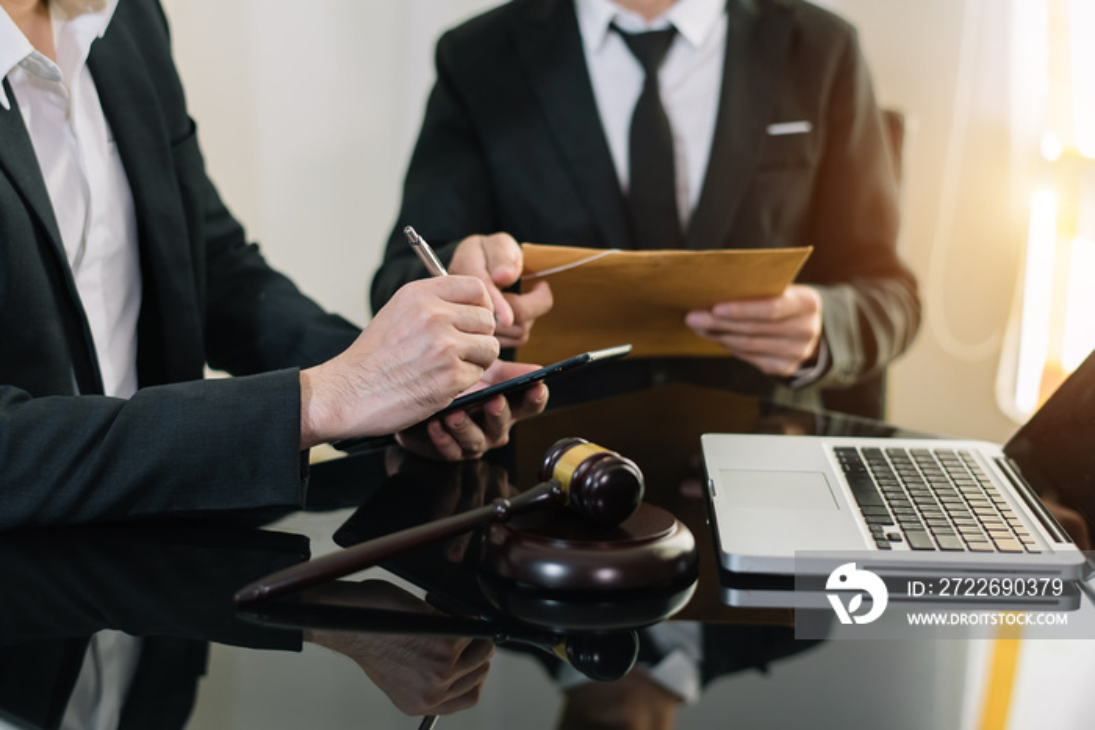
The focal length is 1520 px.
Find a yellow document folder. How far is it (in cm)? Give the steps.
Pixel: (643, 294)
Endpoints: (537, 319), (797, 272)
Apparent size = √((797 - 537)² + (319 - 272)²) = 264 px
True size ≈ 20.5 cm
Distance from the camera = focal length × true size / apparent size = 1520 × 20.5 / 264 = 118.0 cm
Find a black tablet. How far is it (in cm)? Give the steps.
Pixel: (498, 391)
Endpoints: (335, 447), (629, 347)
Apparent size = √((629 - 335)² + (447 - 347)²) = 311 px
True size ≈ 19.7 cm
Distance from the camera = focal length × true size / apparent size = 1520 × 19.7 / 311 = 96.3 cm
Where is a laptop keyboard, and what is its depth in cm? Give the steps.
Pixel: (931, 500)
Endpoints: (837, 460), (1039, 551)
Apparent size = √((1039 - 837)² + (551 - 460)²) = 222 px
True size ≈ 13.2 cm
Distance from the camera = focal length × true size / apparent size = 1520 × 13.2 / 222 = 90.4 cm
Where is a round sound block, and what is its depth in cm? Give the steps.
Pixel: (585, 605)
Endpoints: (484, 594), (687, 604)
Apparent size = √((687 - 484)² + (604 - 594)²) = 203 px
True size ≈ 10.7 cm
Distance from the camera = focal length × true size / apparent size = 1520 × 10.7 / 203 = 80.1 cm
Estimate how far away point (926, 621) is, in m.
0.812
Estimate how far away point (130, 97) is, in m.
1.206
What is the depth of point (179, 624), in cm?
80.3
